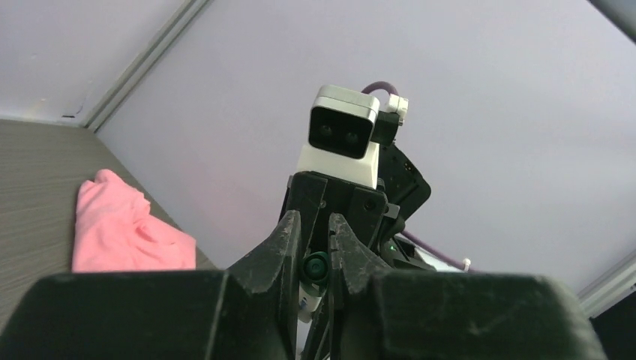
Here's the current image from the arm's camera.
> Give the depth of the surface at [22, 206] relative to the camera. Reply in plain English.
From the viewpoint of this photo, the surface at [22, 206] is 0.458 metres away.
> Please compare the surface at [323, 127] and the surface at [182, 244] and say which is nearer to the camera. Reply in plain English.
Between the surface at [323, 127] and the surface at [182, 244], the one closer to the camera is the surface at [323, 127].
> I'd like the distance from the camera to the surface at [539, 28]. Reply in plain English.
The range from the camera to the surface at [539, 28] is 0.625 metres.
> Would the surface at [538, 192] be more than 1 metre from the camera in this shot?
Nope.
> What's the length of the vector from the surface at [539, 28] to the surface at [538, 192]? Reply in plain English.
Straight-line distance, the surface at [539, 28] to the surface at [538, 192]: 0.320 metres.
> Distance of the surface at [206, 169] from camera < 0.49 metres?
Nope.
